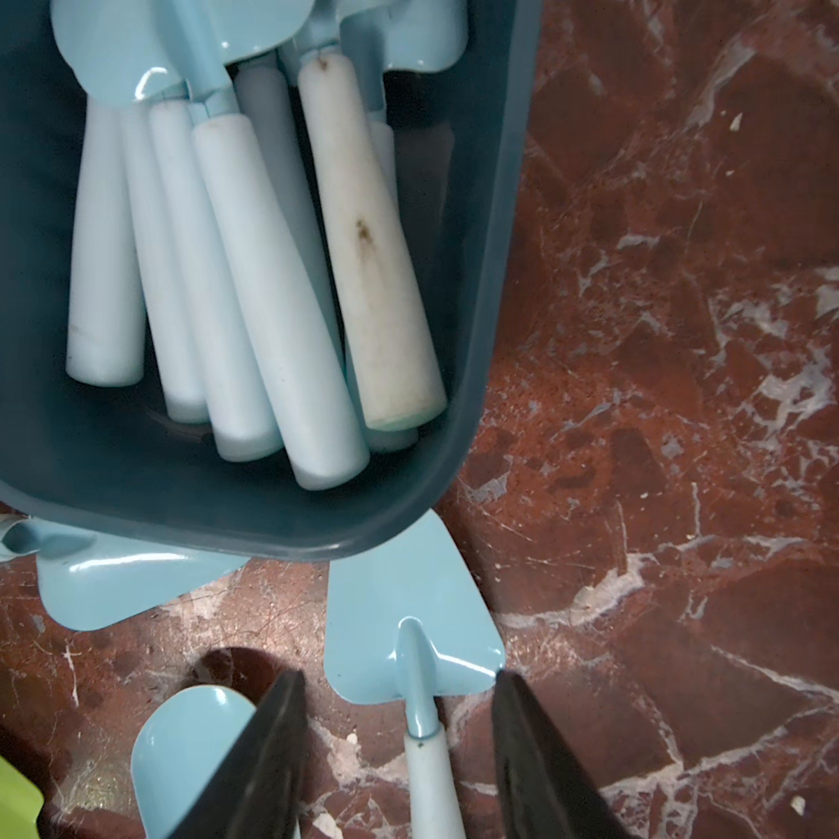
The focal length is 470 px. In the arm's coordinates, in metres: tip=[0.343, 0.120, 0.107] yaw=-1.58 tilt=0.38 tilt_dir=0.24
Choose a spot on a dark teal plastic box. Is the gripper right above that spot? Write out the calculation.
Dark teal plastic box: pixel (77, 452)
Spot straight below the gripper: (421, 541)
Error right in the image ~ -0.117 m
Error up in the image ~ 0.033 m
Image right, in the arm's axes = (cos(yaw), sin(yaw)) = (cos(-1.58), sin(-1.58)) = (-0.009, -1.000)
Image up, in the arm's axes = (-sin(yaw), cos(yaw)) = (1.000, -0.009)
Move = error right * image right + error up * image up = -0.117 * (-0.009, -1.000) + 0.033 * (1.000, -0.009) = (0.034, 0.117) m
Goal = tip + move = (0.343, 0.120) + (0.034, 0.117) = (0.377, 0.237) m
Distance to move = sqrt(0.034**2 + 0.117**2) = 0.122 m
Lined up (within 0.02 m)? 0.122 >= 0.02, so no
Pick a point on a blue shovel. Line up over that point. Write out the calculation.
Blue shovel: pixel (413, 636)
Spot straight below the gripper: (421, 541)
Error right in the image ~ -0.004 m
Error up in the image ~ -0.042 m
Image right, in the arm's axes = (cos(yaw), sin(yaw)) = (cos(-1.58), sin(-1.58)) = (-0.009, -1.000)
Image up, in the arm's axes = (-sin(yaw), cos(yaw)) = (1.000, -0.009)
Move = error right * image right + error up * image up = -0.004 * (-0.009, -1.000) + (-0.042) * (1.000, -0.009) = (-0.042, 0.004) m
Goal = tip + move = (0.343, 0.120) + (-0.042, 0.004) = (0.301, 0.124) m
Distance to move = sqrt((-0.042)**2 + 0.004**2) = 0.042 m
Lined up before the move (within 0.02 m)? 0.042 >= 0.02, so no
